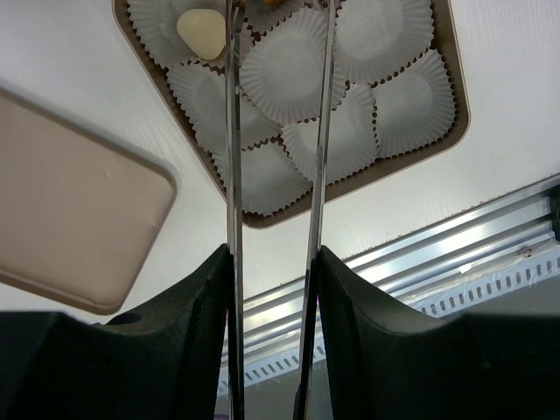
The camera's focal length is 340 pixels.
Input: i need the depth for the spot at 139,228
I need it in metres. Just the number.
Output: 0.326
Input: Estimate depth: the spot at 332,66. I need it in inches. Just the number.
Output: 9.5
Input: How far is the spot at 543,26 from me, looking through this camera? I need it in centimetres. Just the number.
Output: 25.9
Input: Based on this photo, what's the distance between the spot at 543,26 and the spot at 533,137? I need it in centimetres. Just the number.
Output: 8.9
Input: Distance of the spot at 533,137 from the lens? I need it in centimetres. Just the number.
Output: 30.1
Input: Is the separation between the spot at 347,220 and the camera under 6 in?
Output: No.
